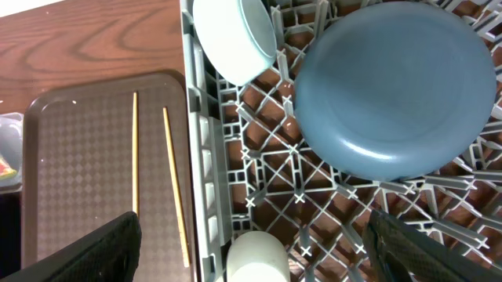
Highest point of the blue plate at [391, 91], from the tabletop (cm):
11
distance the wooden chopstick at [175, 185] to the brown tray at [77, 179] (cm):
18
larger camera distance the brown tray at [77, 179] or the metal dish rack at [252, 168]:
brown tray
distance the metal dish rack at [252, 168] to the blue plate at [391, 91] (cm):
19
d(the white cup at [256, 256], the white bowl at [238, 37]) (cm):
22
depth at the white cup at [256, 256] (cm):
25
